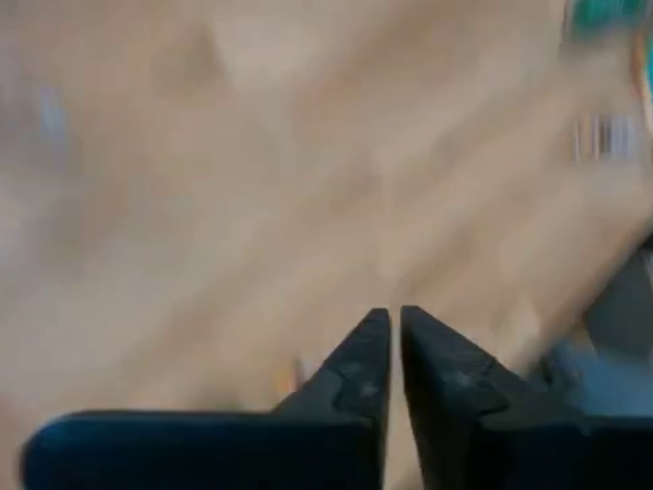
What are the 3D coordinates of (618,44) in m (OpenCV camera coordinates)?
(0.301, -0.207, 0.437)

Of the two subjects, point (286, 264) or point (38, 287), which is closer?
point (38, 287)

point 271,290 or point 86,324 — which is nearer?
point 86,324

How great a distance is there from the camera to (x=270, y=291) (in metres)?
0.32

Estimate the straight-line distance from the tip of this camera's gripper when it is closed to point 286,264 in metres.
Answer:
0.22

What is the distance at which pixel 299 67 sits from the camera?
310 millimetres

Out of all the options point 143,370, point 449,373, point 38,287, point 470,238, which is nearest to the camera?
point 449,373

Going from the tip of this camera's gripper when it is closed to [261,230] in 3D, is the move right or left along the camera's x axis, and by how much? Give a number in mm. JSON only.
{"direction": "left", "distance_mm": 61}

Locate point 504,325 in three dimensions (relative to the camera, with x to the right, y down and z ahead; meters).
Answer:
(0.174, 0.079, 0.422)

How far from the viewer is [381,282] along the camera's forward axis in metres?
0.36

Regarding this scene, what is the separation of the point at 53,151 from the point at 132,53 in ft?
0.24

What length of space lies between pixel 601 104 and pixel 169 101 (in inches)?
16.41

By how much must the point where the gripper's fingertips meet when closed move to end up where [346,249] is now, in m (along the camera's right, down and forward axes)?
(0.000, -0.016, 0.234)

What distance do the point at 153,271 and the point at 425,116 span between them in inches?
9.33

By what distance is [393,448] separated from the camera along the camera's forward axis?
38.7 centimetres

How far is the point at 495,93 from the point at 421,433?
1.206 feet

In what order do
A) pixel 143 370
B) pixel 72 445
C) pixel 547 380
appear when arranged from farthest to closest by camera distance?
pixel 547 380 → pixel 143 370 → pixel 72 445

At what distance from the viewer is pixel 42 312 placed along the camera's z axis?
0.27 meters

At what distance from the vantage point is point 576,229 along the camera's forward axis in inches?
17.58

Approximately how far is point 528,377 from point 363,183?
0.28 metres

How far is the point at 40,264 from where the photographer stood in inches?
10.39

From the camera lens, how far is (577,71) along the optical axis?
418mm

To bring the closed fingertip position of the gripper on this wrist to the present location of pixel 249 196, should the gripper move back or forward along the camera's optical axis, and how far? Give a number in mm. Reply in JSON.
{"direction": "forward", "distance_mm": 199}

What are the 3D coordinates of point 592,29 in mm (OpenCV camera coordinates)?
(259, -210, 413)

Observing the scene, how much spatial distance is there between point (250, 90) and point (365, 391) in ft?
0.89

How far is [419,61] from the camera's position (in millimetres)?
347

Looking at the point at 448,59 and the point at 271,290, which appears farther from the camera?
the point at 448,59
